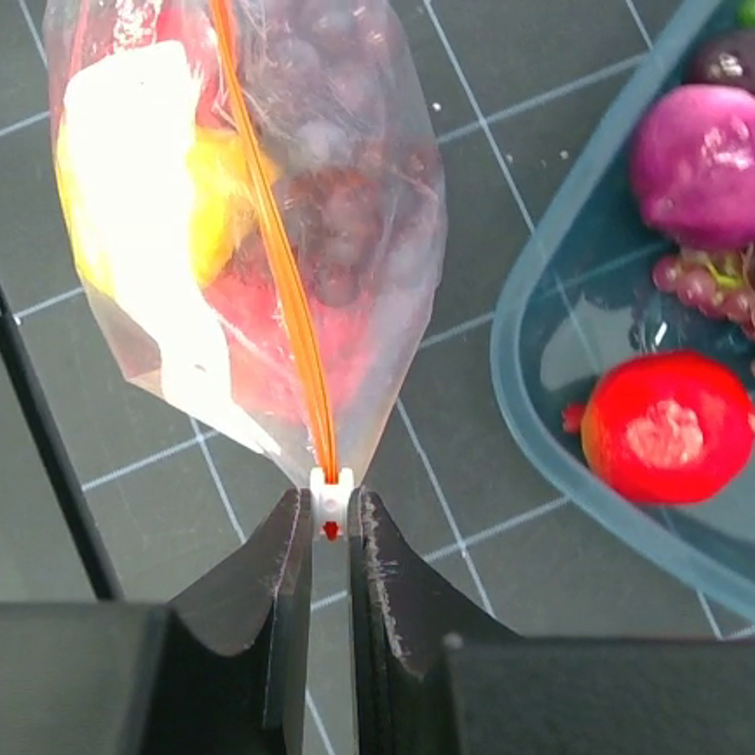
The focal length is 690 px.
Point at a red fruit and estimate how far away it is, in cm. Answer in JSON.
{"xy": [666, 426], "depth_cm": 30.2}
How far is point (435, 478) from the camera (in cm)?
37.5
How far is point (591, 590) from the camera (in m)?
0.369
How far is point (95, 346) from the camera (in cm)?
38.3
